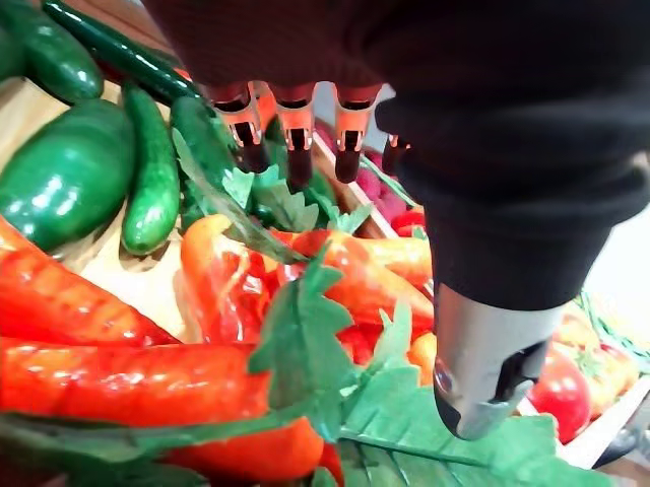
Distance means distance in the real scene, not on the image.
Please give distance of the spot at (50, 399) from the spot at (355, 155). Approximately 6.2in.
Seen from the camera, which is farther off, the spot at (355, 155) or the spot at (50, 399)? The spot at (355, 155).
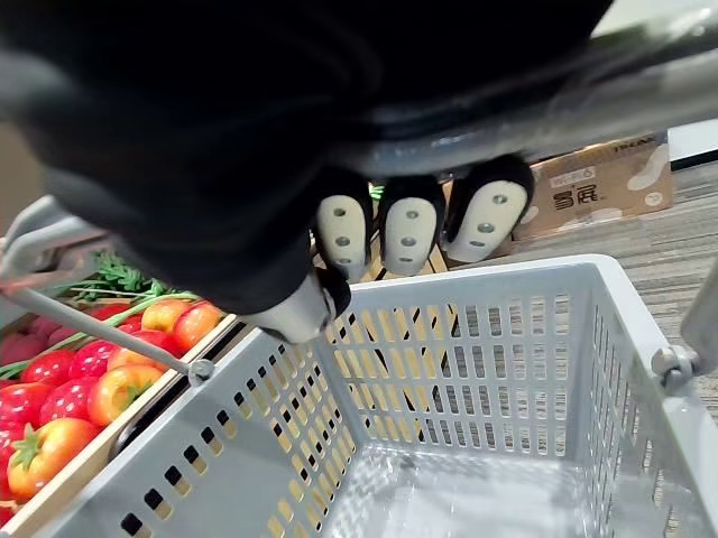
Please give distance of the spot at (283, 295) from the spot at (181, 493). Approximately 7.6in.
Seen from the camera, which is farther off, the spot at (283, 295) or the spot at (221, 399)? The spot at (221, 399).
